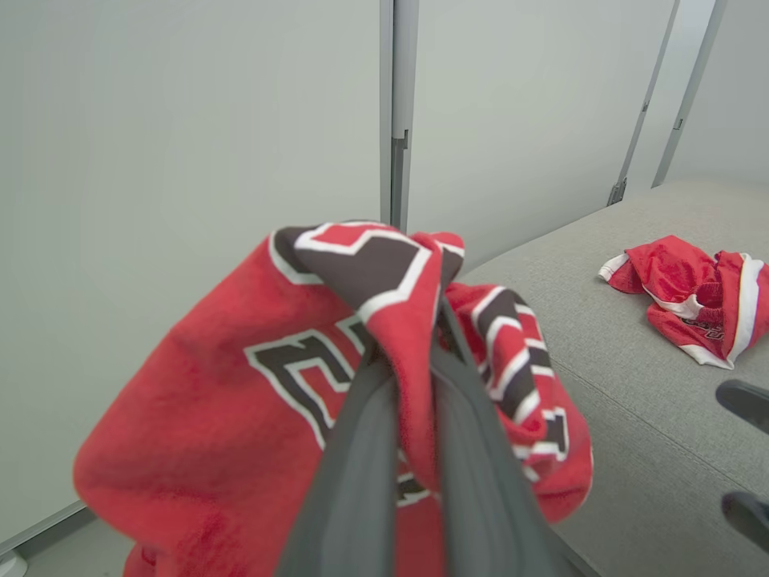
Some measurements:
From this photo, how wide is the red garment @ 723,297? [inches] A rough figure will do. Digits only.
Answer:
6
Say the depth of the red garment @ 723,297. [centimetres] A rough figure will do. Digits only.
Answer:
41
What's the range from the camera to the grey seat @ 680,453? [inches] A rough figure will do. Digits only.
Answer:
14
